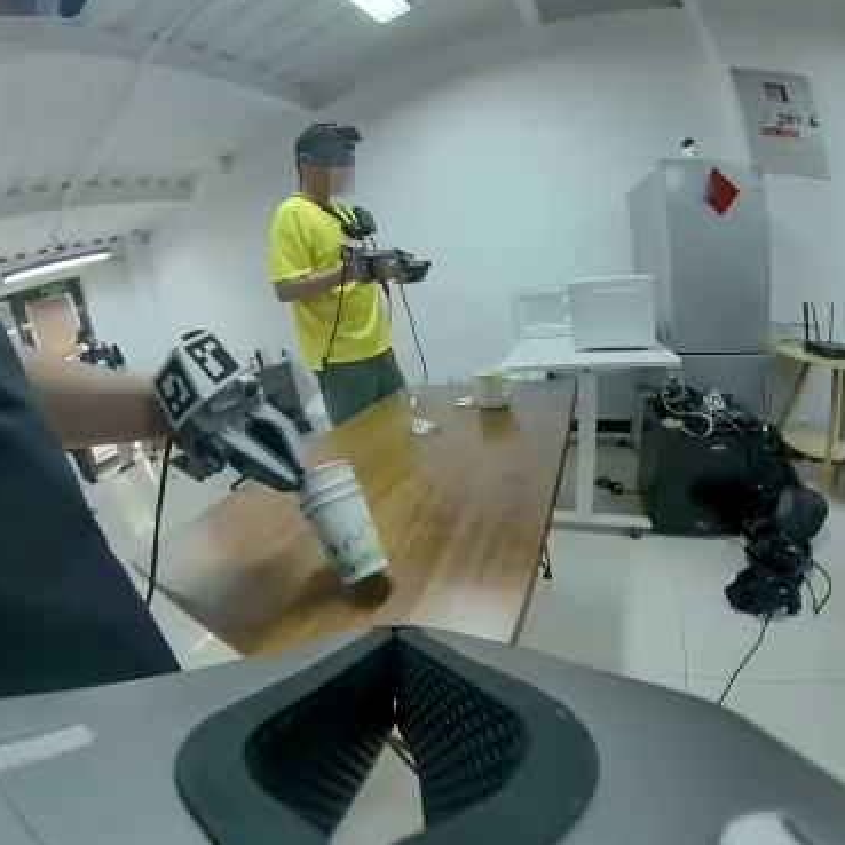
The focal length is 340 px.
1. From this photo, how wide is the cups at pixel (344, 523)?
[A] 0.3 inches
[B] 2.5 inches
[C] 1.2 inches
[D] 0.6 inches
B
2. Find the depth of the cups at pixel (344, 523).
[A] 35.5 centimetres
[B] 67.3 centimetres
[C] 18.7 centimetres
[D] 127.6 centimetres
A
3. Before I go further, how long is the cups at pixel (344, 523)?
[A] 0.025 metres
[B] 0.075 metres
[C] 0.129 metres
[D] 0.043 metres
C
